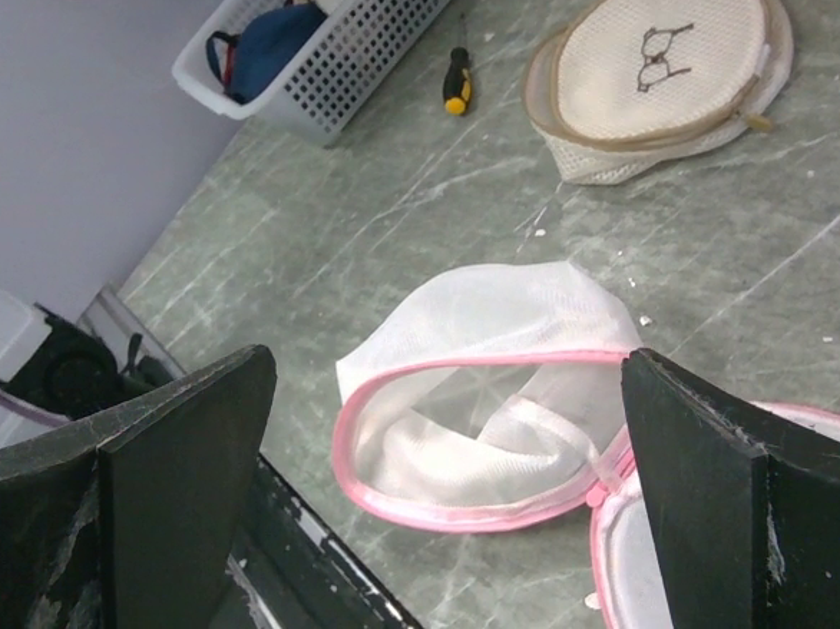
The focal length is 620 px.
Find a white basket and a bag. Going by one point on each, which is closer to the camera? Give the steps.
White basket: at (310, 102), depth ≈ 60.3 cm
Bag: at (651, 83), depth ≈ 43.9 cm
Comparison: 43.9 < 60.3
Closer to the camera: bag
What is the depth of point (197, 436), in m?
0.11
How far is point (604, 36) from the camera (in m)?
0.48
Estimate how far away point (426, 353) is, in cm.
36.8
